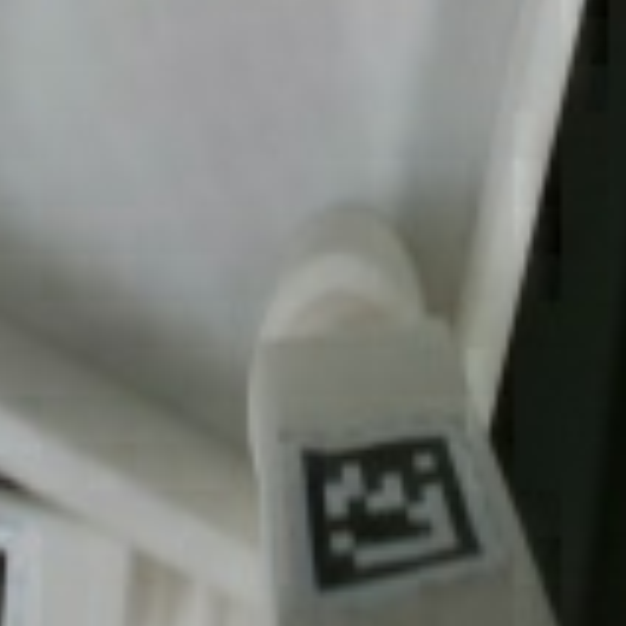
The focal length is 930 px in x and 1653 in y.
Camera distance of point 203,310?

The depth is 188 mm.

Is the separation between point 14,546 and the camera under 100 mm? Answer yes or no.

No

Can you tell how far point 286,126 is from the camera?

Point 286,126 sits about 183 mm away.

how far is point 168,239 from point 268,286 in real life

Best guess: 20 mm.

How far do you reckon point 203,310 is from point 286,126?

I get 26 mm.

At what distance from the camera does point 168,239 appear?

187 mm or so.

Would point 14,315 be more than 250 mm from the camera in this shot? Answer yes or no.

No

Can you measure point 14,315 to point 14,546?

I'd say 32 mm.

